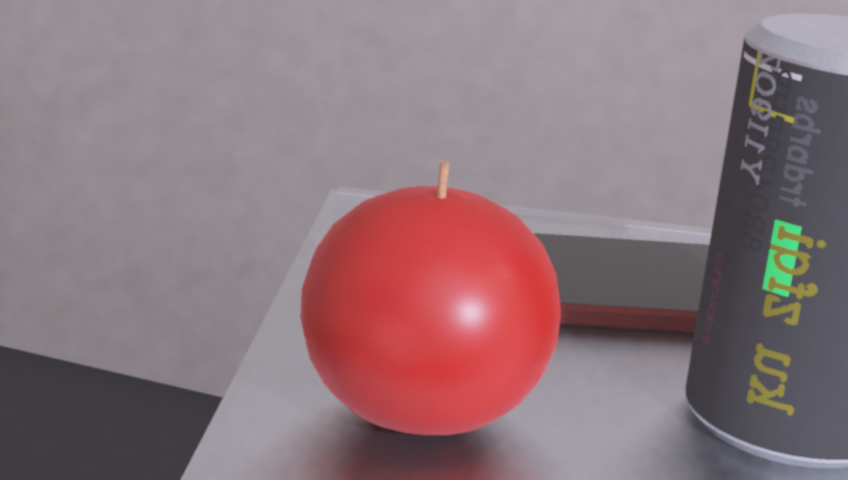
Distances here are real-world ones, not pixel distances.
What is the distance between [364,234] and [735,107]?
114mm

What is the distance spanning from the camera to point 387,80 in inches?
112.99

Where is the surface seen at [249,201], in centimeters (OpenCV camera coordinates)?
(-37.8, -8.3, 305.5)

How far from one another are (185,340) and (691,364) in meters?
2.860

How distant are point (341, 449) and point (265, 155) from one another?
103.94 inches

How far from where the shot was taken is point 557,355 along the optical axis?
47.1cm

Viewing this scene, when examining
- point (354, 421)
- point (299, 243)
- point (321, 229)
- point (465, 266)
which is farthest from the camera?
point (299, 243)

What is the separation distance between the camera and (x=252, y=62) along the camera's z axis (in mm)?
2950

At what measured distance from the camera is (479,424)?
396mm

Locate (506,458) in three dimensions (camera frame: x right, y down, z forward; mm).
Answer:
(23, 62, 402)

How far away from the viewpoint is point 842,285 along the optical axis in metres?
0.388

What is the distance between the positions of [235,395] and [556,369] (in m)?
0.106

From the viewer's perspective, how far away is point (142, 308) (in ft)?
10.589

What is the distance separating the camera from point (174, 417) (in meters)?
3.126

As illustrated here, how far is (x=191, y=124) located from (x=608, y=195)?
0.914 meters

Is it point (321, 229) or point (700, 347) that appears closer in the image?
point (700, 347)

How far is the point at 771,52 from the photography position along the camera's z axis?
1.260 feet

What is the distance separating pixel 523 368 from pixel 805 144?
0.097m

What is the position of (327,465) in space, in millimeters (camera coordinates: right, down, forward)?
(-27, 62, 389)

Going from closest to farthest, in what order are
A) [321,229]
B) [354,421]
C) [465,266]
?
[465,266] < [354,421] < [321,229]

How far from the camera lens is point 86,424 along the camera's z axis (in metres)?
3.062

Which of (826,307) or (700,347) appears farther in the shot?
(700,347)

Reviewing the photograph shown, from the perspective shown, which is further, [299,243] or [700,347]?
[299,243]
